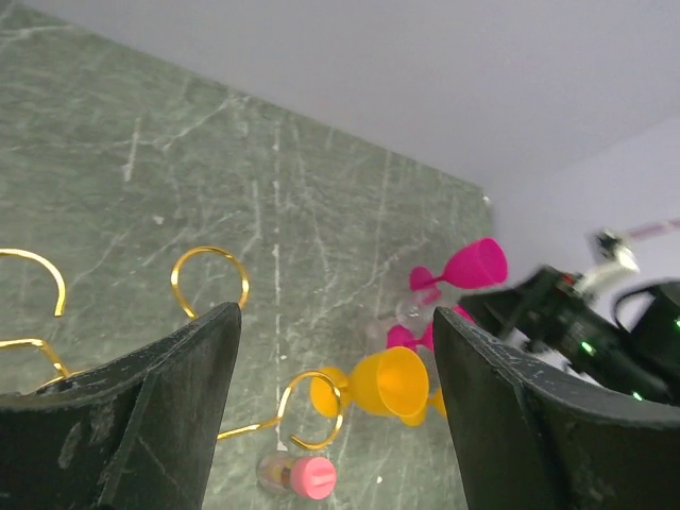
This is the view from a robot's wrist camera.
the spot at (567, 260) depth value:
918 millimetres.
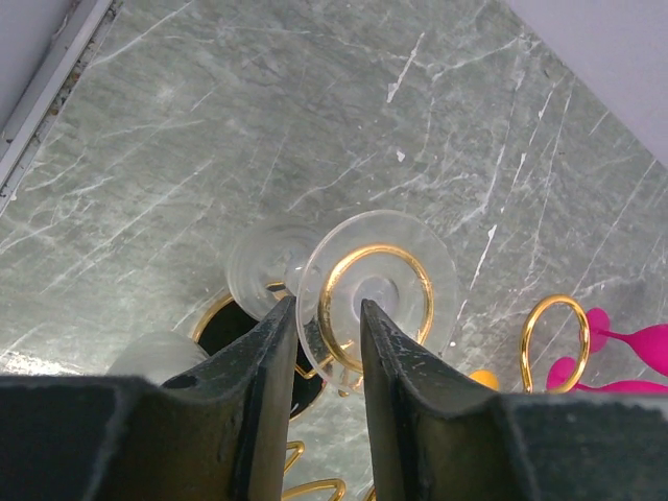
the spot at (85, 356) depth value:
380 millimetres.
